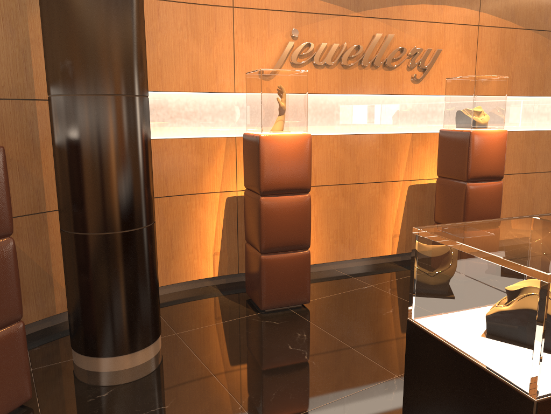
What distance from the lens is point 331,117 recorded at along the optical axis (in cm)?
481

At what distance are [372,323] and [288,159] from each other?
1.48m

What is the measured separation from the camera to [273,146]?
3.78 m

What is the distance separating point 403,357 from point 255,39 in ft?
9.84

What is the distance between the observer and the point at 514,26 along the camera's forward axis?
5.40 meters

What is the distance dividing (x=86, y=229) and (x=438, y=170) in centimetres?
350

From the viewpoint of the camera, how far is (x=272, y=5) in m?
4.39

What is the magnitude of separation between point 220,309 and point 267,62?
2303mm

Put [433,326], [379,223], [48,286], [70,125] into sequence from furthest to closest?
[379,223] → [48,286] → [70,125] → [433,326]

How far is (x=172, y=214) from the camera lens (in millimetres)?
4348

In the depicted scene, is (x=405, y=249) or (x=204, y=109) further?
(x=405, y=249)

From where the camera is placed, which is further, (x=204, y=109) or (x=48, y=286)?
(x=204, y=109)

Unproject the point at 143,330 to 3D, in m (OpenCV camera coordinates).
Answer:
(-0.88, 0.83, 3.21)

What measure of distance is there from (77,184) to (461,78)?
3574 mm

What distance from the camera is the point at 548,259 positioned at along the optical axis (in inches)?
56.0

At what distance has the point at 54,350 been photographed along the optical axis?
343 cm

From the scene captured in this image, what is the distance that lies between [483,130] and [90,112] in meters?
3.52

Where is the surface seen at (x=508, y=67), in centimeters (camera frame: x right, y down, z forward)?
(267, -159, 547)

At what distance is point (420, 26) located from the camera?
498 cm

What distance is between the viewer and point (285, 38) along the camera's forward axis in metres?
4.50

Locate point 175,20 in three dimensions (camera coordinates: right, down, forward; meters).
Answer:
(-0.86, -1.59, 4.08)

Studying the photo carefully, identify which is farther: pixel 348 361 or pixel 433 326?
pixel 348 361

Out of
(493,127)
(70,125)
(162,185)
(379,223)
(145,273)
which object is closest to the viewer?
(70,125)
